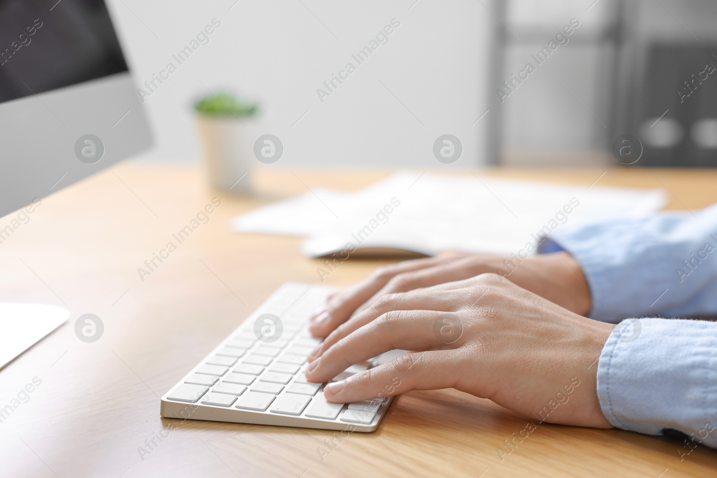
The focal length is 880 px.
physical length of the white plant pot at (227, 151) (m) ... 0.084
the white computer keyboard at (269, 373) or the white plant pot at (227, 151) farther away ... white plant pot
